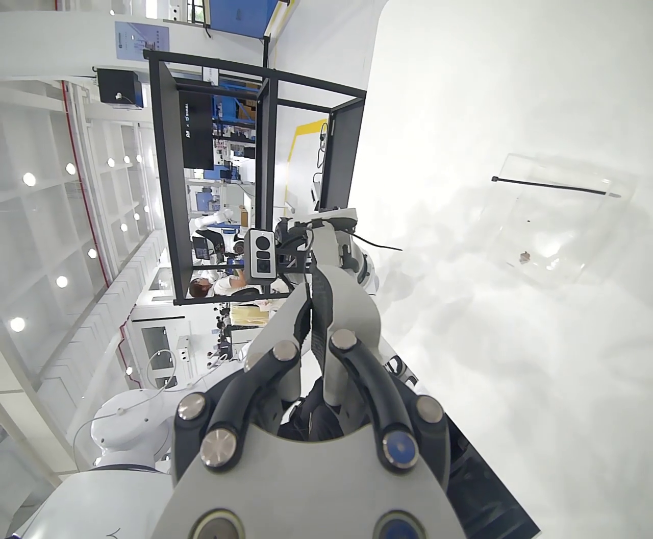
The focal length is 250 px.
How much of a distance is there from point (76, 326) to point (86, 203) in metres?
1.970

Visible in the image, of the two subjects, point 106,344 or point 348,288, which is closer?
point 348,288

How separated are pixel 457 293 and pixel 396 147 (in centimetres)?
27.2

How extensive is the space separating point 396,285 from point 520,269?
0.213 meters

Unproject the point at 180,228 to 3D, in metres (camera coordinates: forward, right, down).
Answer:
(0.895, -0.506, -0.157)

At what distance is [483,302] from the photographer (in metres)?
0.295

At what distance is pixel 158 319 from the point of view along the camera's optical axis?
4596 millimetres

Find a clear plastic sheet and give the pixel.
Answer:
(560, 230)

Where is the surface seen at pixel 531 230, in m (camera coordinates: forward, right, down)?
(0.240, 0.220, -0.043)

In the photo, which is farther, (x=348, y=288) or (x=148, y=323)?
(x=148, y=323)

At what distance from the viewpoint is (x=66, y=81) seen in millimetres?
2978

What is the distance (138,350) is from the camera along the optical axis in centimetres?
460.1

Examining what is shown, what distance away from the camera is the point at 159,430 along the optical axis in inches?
17.07

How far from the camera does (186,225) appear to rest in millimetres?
1000

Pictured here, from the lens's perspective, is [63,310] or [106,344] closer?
[63,310]

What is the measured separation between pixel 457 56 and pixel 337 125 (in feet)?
2.374

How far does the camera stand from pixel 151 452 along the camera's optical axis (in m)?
0.413

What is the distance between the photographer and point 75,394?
319.7 centimetres
